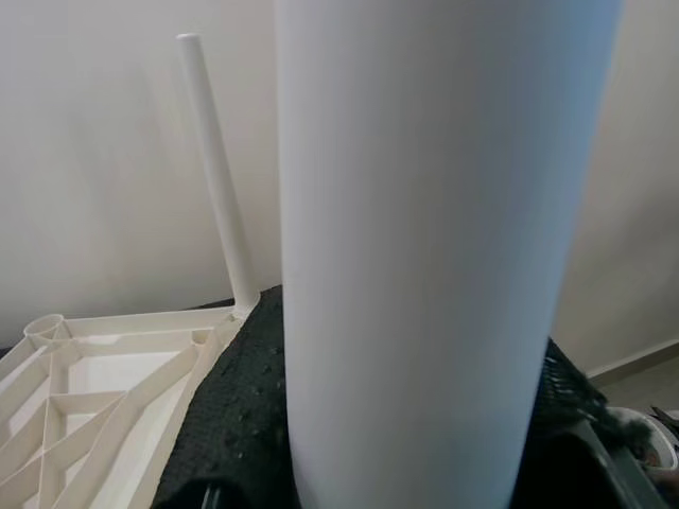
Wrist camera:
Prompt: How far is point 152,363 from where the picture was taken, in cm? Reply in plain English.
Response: Measured from the camera, point 152,363 is 58.6 centimetres away.

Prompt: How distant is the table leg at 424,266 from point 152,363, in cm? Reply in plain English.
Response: Straight-line distance, point 152,363 to the table leg at 424,266: 61.2 centimetres.

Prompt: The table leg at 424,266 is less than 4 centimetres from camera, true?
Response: No.

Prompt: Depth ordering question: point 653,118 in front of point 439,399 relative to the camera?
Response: No.

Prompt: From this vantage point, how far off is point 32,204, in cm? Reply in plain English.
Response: Point 32,204 sits 62.0 centimetres from the camera.

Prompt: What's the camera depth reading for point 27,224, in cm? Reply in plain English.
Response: The image puts point 27,224 at a depth of 62.7 centimetres.

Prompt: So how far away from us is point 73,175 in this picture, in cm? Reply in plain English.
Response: The camera depth at point 73,175 is 62.6 centimetres.

